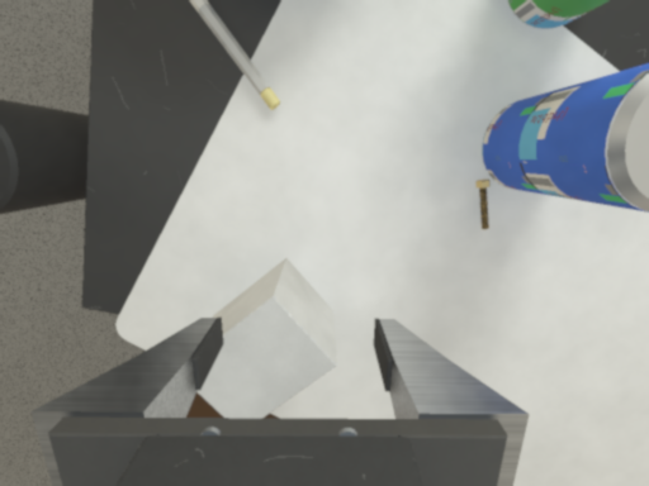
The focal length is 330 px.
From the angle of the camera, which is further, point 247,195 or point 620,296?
point 620,296

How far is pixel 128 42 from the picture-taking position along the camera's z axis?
0.236m

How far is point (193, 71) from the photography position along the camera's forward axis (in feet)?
0.790

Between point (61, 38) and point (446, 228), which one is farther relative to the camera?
point (61, 38)

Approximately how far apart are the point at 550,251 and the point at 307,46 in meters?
0.251

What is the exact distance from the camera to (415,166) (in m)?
0.257

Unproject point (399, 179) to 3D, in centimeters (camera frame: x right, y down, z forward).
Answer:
(5.9, -5.0, 25.9)

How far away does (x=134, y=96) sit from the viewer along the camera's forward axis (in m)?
0.245

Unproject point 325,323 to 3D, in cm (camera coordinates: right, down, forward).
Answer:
(0.0, 6.0, 24.6)

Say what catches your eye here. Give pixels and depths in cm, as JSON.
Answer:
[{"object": "pencil", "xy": [236, 52], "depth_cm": 22.8}, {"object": "bolt", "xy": [483, 201], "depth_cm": 25.7}, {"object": "can", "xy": [577, 142], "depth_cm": 15.6}, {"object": "box", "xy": [270, 344], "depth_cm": 20.6}]

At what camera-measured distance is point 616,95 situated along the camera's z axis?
141 mm

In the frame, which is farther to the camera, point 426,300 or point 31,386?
point 31,386

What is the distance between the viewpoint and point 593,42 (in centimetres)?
23.8

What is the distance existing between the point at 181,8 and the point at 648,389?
507mm

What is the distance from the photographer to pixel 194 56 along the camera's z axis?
23.8 centimetres

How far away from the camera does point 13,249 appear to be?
1.063 meters

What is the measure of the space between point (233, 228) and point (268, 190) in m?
0.042

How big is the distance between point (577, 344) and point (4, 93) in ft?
4.623
